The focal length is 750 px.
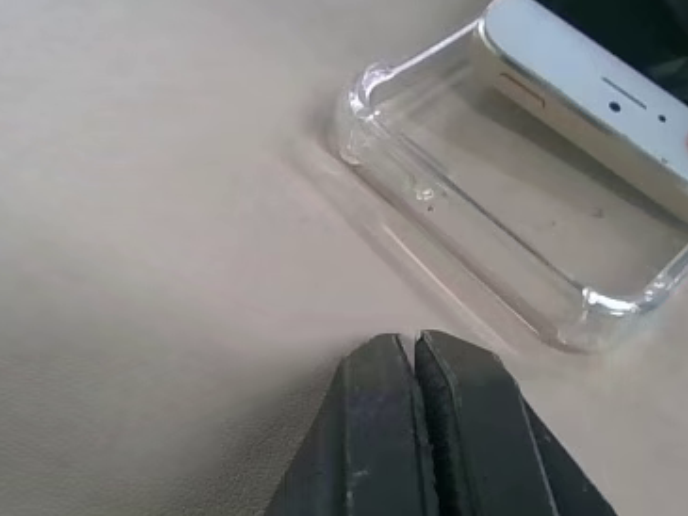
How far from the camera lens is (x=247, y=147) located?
13.2 centimetres

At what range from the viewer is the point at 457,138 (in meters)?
0.125

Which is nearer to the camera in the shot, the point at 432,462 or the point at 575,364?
the point at 432,462

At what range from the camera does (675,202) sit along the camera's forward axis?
0.396 ft

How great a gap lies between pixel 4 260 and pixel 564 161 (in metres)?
0.092

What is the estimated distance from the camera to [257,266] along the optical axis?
0.117 m

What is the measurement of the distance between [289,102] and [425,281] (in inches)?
1.45

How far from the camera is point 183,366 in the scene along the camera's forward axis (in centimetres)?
10.4

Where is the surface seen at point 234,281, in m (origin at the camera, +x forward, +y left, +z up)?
(0.114, 0.017, -0.004)

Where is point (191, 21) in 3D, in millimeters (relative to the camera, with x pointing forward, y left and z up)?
(124, 25, 38)

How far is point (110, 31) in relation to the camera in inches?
5.16

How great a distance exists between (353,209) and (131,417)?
5.3 cm

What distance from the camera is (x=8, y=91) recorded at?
4.90 inches

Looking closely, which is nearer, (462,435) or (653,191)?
(462,435)

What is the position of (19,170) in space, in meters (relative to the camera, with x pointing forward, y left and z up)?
(0.116, 0.050, 0.013)

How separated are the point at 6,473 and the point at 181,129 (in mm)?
64

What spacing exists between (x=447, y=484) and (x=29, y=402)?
0.196 feet

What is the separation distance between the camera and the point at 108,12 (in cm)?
12.0

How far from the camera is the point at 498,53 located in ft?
0.403

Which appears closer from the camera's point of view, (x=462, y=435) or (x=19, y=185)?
(x=462, y=435)
